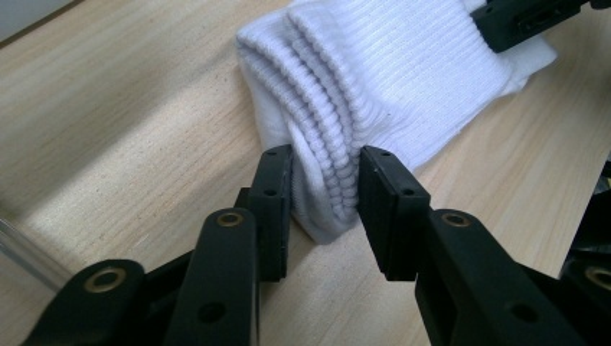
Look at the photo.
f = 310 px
deeper of the spot at pixel (167, 273) and the spot at pixel (94, 104): spot at pixel (94, 104)
depth to the spot at pixel (19, 185) (inches): 3.5
distance camera to the sock seen at (404, 65) (inches): 4.5
the spot at pixel (431, 20) depth (from camera) (inches): 4.7
dist the spot at pixel (431, 20) to the sock seen at (404, 65) (inches): 0.9
